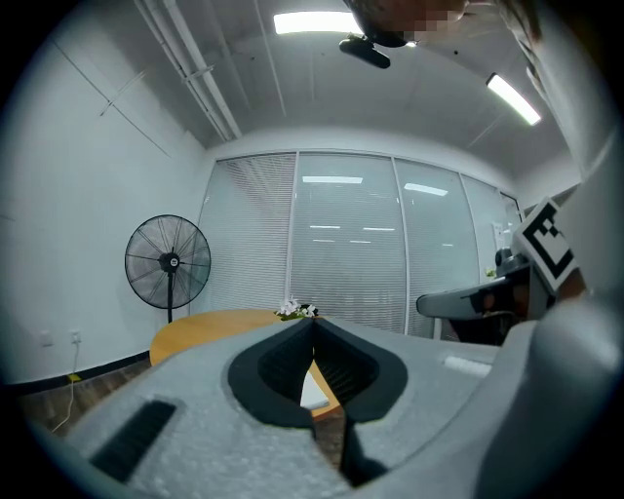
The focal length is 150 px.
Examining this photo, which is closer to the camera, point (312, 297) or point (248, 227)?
point (312, 297)

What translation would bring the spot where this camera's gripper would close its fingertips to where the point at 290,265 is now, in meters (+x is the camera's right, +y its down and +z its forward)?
(-0.189, 0.107, 1.129)

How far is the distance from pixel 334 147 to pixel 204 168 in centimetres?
159.5

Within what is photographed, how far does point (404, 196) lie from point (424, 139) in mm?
1158

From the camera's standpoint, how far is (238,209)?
4.455 ft

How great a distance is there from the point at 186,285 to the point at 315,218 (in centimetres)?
127.7

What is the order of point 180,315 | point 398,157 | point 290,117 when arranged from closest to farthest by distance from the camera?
point 180,315 < point 398,157 < point 290,117

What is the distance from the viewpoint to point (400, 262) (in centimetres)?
120.8

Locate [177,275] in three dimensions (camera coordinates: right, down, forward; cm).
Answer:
(-112.5, 24.2, 97.8)

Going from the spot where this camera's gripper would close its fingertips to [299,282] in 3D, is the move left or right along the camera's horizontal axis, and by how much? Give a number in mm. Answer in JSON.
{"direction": "left", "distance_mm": 105}

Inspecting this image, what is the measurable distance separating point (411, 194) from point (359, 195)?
0.598 m

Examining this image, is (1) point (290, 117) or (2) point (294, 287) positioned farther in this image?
(1) point (290, 117)

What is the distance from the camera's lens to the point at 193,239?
3.498 feet

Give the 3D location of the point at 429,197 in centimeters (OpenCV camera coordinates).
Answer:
(129.3, -54.2, 131.0)

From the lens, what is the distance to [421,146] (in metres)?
1.441

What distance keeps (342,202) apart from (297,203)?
16.55 inches

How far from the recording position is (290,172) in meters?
1.411

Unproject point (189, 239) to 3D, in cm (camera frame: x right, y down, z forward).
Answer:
(-103.4, -6.4, 104.2)

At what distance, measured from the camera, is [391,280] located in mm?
1185

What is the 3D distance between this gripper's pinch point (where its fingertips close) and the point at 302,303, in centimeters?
115.6

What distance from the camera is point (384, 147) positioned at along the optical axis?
1438mm

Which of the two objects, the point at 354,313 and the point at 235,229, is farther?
the point at 235,229

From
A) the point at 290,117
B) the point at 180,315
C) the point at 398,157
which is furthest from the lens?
the point at 290,117

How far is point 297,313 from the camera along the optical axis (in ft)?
2.061

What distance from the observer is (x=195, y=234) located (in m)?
1.073

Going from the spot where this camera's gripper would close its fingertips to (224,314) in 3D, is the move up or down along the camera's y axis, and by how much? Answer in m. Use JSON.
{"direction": "down", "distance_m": 0.381}

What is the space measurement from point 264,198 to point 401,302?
63.18 inches
